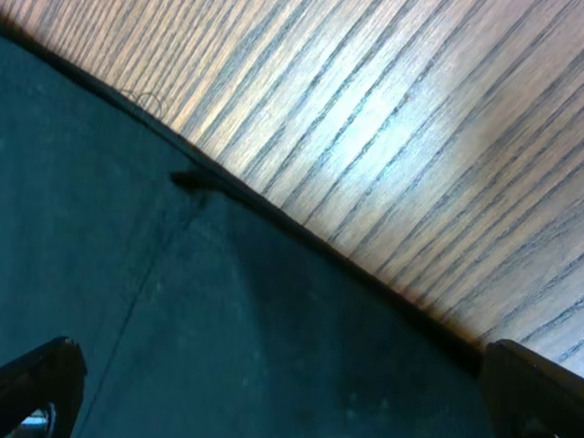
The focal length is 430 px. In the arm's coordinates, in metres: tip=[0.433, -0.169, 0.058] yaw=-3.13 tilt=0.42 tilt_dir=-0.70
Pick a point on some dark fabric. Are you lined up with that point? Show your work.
Dark fabric: pixel (41, 240)
Going straight down, the gripper lands at: (338, 275)
Error right in the image ≈ -0.142 m
Error up in the image ≈ 0.001 m
Image right, in the arm's axes = (cos(yaw), sin(yaw)) = (cos(-3.13), sin(-3.13)) = (-1.000, -0.012)
Image up, in the arm's axes = (-sin(yaw), cos(yaw)) = (0.012, -1.000)
Move = error right · image right + error up · image up = -0.142 · (-1.000, -0.012) + 0.001 · (0.012, -1.000) = (0.142, 0.001) m
New position = tip + move = (0.433, -0.169) + (0.142, 0.001) = (0.575, -0.168) m
Length of the move = √(0.142² + 0.001²) = 0.142 m
Lined up (within 0.02 m)? 0.142 ≥ 0.02, so no
